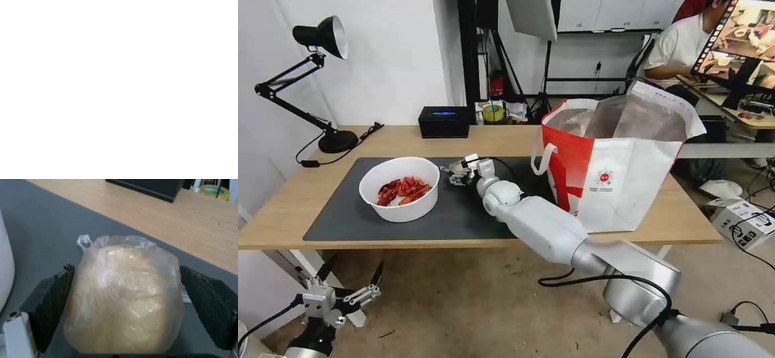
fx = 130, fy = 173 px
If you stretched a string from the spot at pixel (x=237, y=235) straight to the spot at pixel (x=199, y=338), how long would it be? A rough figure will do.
203 mm
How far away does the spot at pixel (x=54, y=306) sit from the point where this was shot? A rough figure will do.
It's 88 mm away.
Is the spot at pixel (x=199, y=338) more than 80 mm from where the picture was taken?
yes
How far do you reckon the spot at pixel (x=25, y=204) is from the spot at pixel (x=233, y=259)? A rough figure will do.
The distance is about 368 mm.
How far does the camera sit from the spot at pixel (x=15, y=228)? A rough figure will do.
Looks like 201 mm.
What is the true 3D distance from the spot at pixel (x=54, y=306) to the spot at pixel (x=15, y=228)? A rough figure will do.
Estimated: 179 mm.
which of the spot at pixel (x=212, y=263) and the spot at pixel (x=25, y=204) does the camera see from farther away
Farther: the spot at pixel (x=25, y=204)
